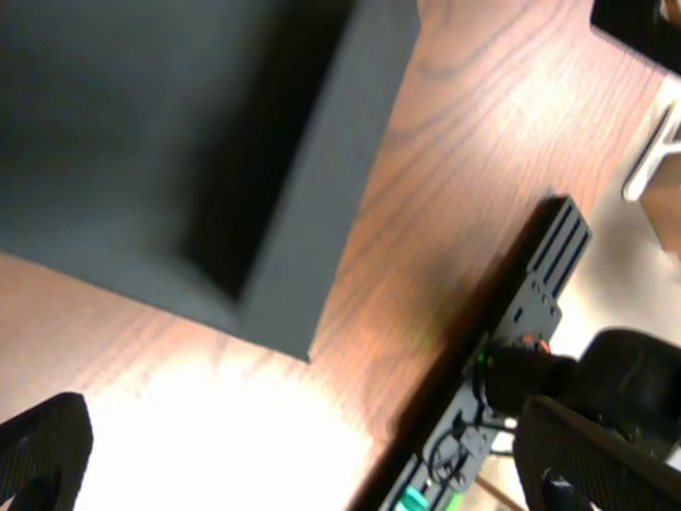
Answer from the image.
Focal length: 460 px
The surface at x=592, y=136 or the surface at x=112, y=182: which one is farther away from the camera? The surface at x=592, y=136
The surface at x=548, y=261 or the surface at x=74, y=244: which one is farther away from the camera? The surface at x=548, y=261
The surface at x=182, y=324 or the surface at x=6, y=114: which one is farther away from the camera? The surface at x=182, y=324
